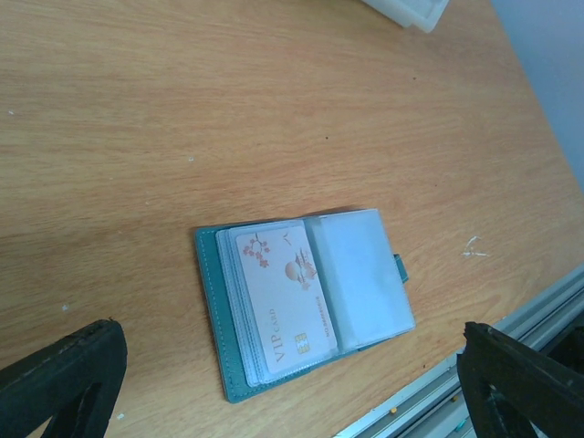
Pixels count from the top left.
So how long's the white credit card?
Options: 0.773 m | 0.088 m | 0.181 m | 0.375 m
Answer:
0.088 m
How much is the distance from the card holder at (359,271) to the white credit card at (290,312)?
Options: 0.064 m | 0.095 m
Answer:
0.064 m
